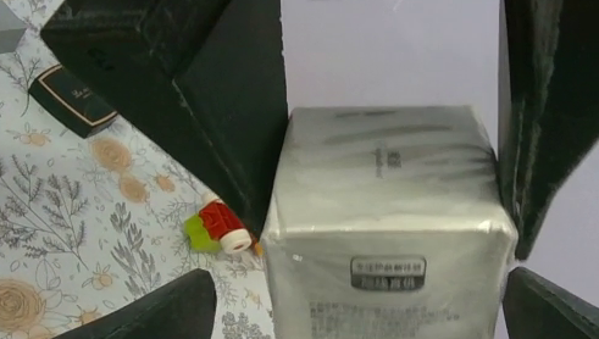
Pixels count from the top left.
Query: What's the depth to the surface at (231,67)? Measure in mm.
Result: 122 millimetres.
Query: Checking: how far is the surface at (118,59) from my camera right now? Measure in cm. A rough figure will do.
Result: 11 centimetres.
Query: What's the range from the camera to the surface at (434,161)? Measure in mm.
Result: 125 millimetres.
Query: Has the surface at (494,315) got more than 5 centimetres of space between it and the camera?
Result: Yes.
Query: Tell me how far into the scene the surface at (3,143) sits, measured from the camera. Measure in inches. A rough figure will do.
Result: 18 inches.
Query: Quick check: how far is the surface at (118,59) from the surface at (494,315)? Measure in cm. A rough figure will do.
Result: 10 centimetres.
